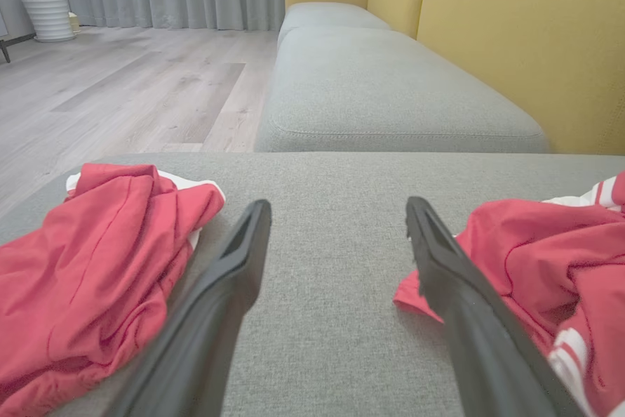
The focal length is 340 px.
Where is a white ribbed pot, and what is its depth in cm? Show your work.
Location: (48, 13)
Opposite edges: (30, 20), (69, 6)
Apparent size = sqrt((69 - 30)^2 + (20 - 6)^2) = 41 px
Real size: about 30.4 cm
Distance from the camera = focal length * real size / apparent size = 340 * 30.4 / 41 = 252.1 cm
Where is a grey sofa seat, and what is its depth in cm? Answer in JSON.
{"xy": [378, 94], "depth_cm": 67.8}
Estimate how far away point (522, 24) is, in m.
0.806
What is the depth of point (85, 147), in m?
1.196
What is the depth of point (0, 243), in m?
0.284
